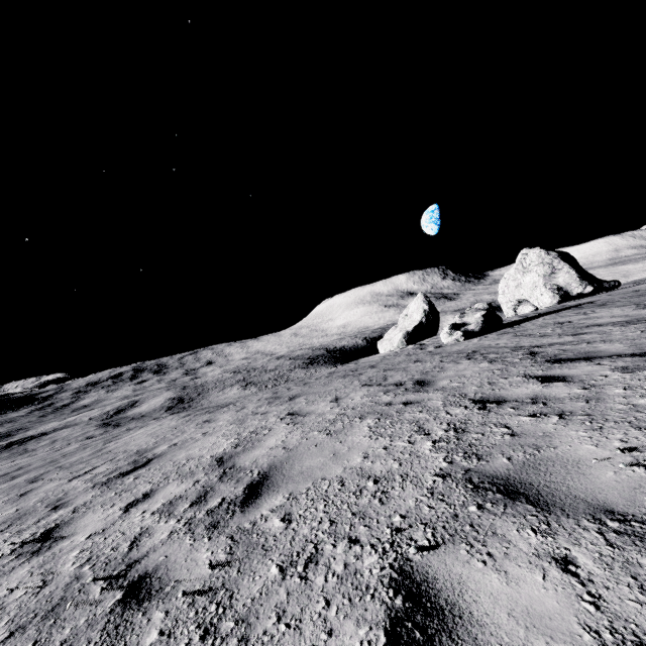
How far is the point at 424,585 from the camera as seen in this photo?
65.7 inches

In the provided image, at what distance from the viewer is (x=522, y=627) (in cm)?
133

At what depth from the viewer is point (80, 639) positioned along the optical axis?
1.97m

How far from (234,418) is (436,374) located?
5.35 meters

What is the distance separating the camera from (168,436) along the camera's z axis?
907 centimetres

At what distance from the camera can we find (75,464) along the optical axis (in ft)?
28.8

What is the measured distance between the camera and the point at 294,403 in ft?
27.5

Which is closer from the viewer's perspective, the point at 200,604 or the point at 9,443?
the point at 200,604

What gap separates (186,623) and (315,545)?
0.85 metres

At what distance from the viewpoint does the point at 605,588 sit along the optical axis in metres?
1.39

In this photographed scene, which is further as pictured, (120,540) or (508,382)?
(508,382)

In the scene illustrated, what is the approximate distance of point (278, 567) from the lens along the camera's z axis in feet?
7.02

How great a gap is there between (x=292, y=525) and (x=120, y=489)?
3.99 metres

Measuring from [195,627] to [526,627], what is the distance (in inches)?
67.0

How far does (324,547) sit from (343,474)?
1062mm

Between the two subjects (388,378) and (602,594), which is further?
(388,378)

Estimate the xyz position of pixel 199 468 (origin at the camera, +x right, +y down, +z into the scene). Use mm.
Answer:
(-1899, 2240, 4961)

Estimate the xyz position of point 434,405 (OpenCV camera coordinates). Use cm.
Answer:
(166, 122, 479)

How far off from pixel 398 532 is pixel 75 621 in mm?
2234

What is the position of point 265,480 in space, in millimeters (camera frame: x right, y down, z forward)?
(-649, 1799, 3678)

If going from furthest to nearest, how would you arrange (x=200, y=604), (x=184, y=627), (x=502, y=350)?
(x=502, y=350) > (x=200, y=604) > (x=184, y=627)

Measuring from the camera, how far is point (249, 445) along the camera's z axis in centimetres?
544

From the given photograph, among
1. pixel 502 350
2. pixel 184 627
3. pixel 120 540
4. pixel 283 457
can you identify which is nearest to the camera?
pixel 184 627
